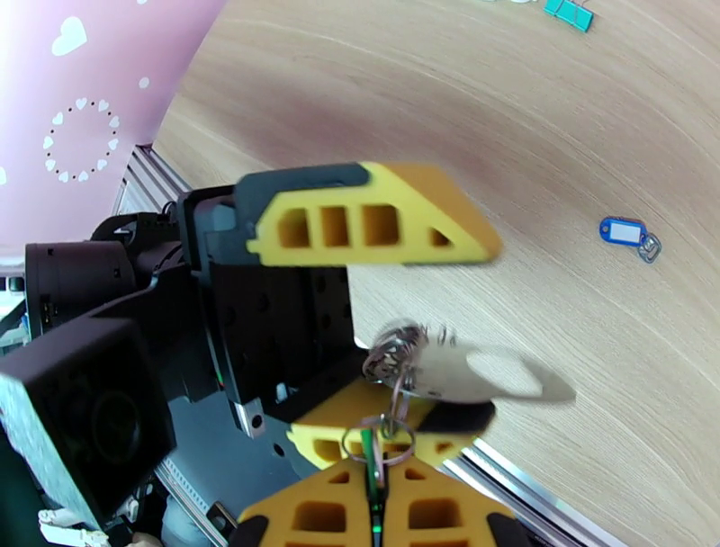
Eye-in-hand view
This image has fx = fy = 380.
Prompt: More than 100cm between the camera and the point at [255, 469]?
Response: No.

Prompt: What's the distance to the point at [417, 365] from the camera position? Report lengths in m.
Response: 0.130m from the camera.

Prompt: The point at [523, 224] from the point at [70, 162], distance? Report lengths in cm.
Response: They're about 72.6cm apart.

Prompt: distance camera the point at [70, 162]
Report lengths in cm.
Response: The camera is 47.8cm from the point at [70, 162].

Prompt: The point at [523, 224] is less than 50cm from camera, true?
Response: Yes.

